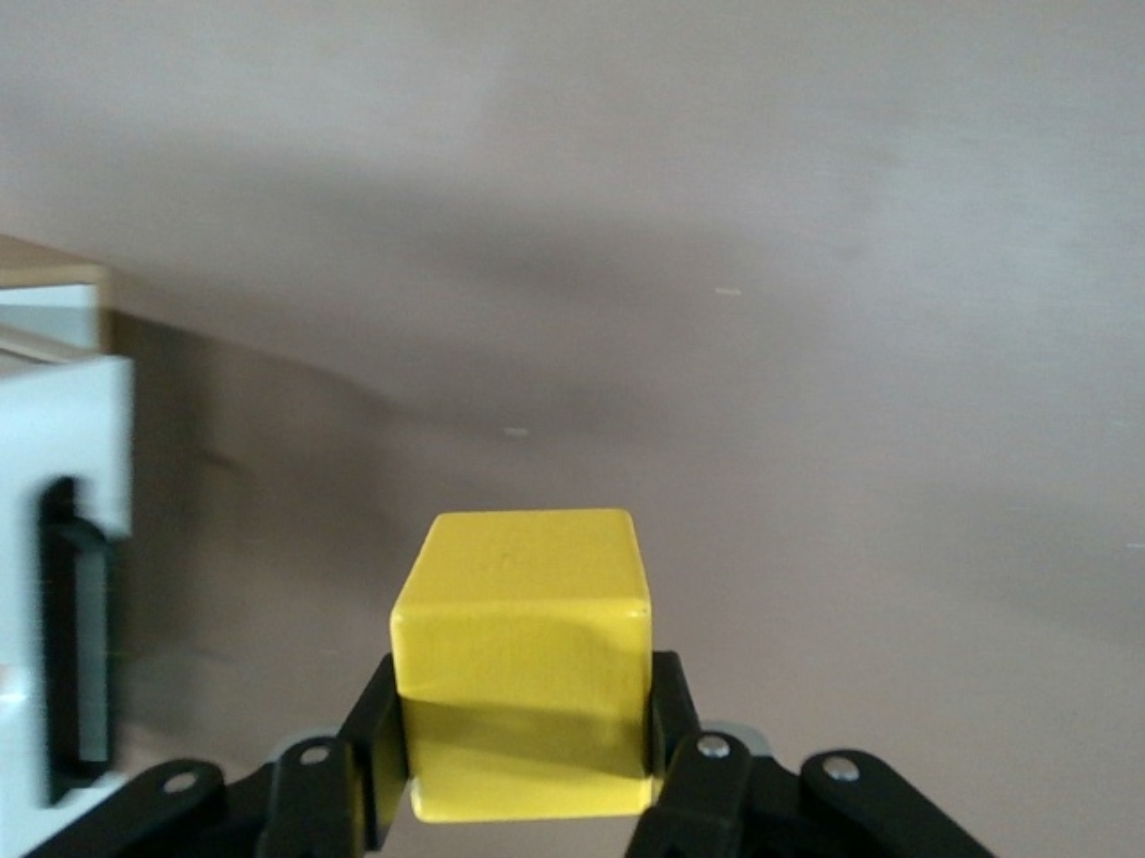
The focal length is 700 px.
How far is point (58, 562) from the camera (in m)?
0.346
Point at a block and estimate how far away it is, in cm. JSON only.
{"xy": [523, 612], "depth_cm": 13.2}
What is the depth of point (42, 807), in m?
0.392
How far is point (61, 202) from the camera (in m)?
0.466
